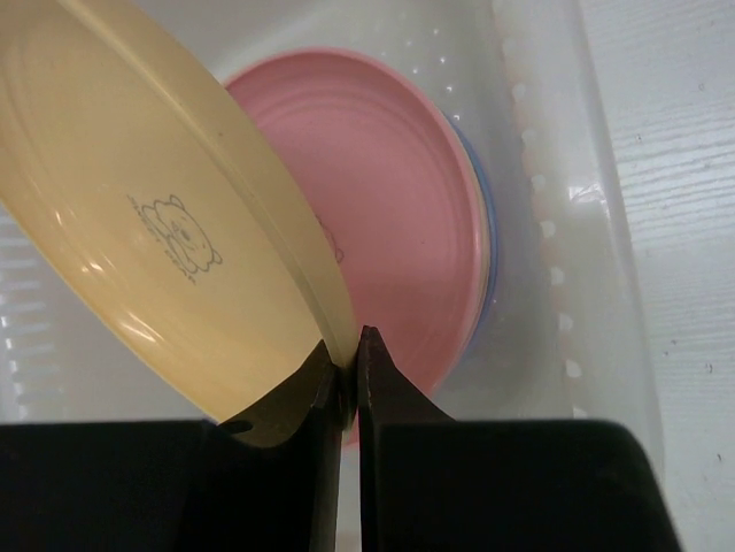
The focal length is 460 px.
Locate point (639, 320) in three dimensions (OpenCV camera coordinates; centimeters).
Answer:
(13.9, 2.1, 23.2)

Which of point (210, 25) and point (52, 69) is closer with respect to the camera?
point (52, 69)

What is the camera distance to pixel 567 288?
0.11 meters

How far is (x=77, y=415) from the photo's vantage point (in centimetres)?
24.5

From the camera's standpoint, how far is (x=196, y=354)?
0.21 m

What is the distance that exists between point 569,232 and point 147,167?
0.13 metres

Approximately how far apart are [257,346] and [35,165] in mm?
112

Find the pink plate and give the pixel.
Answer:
(402, 242)

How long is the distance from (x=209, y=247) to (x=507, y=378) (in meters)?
0.18

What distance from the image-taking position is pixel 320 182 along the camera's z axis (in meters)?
0.24

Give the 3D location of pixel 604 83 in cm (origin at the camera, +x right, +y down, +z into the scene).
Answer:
(12.1, -10.1, 23.2)

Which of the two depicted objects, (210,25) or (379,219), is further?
(210,25)

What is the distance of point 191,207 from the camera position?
146 millimetres

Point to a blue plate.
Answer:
(494, 247)

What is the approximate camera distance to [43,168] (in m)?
0.18

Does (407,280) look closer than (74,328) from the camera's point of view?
Yes

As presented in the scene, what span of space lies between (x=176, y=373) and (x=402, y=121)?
16.0 cm

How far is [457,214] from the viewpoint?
0.21 meters

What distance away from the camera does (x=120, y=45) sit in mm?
80

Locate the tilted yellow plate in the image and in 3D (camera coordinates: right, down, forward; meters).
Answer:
(149,230), at (-0.084, -0.019, 0.173)
